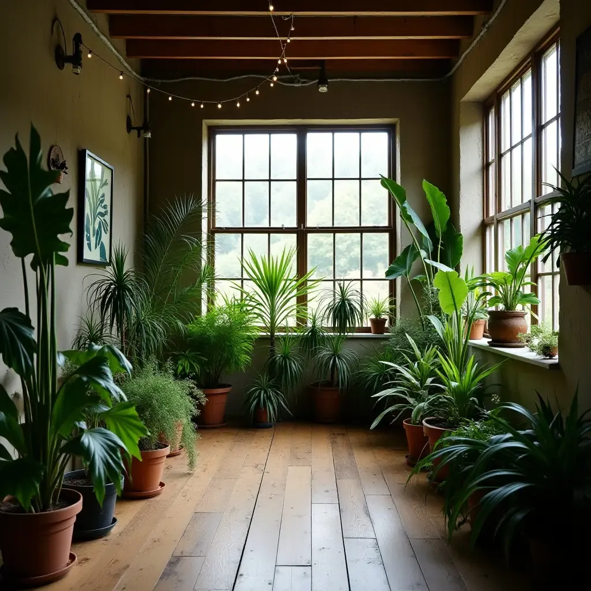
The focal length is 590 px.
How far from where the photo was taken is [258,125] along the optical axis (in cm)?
591

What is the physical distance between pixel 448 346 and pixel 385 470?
0.98 meters

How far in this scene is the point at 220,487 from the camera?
3686 mm

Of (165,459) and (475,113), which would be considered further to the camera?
(475,113)

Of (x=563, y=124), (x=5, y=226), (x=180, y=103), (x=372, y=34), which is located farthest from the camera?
(x=180, y=103)

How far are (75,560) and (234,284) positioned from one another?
3.47 metres

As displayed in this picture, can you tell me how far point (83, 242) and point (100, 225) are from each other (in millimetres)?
374

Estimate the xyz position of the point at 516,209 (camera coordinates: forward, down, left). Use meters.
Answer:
(4.34, -0.63, -1.63)

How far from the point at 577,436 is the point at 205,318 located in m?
3.51

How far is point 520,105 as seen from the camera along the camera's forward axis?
4.38m

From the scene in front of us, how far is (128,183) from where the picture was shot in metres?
5.24

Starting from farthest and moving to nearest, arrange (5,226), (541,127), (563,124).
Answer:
(541,127) → (563,124) → (5,226)

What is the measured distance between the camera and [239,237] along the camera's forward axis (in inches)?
232

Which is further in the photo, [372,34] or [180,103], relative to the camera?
[180,103]

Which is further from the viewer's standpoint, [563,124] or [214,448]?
[214,448]

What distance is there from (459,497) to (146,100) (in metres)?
4.76

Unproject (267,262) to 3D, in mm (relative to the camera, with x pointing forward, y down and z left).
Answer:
(5777, -324, 273)

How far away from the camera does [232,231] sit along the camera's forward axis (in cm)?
588

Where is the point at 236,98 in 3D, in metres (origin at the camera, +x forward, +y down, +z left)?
(5.64, -1.88, 0.56)

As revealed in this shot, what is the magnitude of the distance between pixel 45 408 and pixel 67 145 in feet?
6.88

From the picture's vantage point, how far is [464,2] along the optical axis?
4293mm

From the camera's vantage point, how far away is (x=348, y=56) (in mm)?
5230

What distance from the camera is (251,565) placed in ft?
8.56
